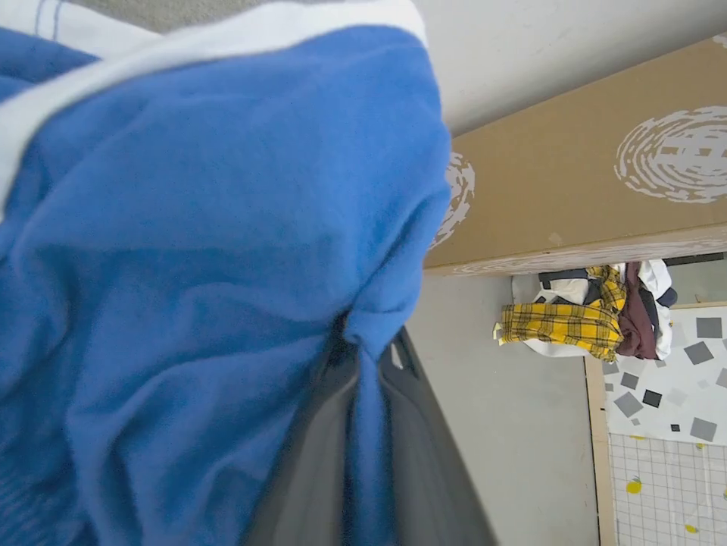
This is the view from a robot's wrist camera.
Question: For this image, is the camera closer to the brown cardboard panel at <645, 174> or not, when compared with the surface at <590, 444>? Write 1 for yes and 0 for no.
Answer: 1

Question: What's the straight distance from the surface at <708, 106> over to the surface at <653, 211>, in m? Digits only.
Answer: 0.139

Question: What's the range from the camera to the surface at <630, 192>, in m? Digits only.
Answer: 0.504

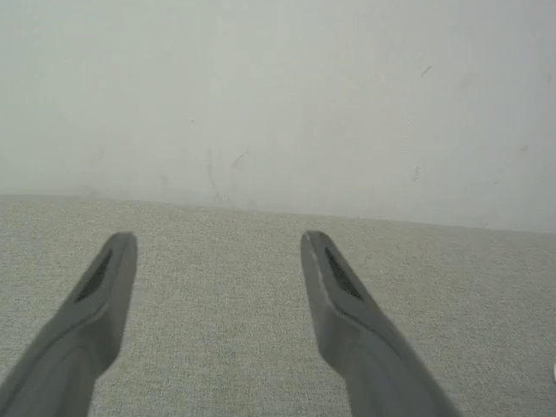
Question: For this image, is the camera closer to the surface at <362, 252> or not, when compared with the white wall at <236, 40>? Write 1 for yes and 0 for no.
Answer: 1

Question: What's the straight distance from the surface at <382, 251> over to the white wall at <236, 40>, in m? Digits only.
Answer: 0.269

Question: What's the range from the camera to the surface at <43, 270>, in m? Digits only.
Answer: 0.283

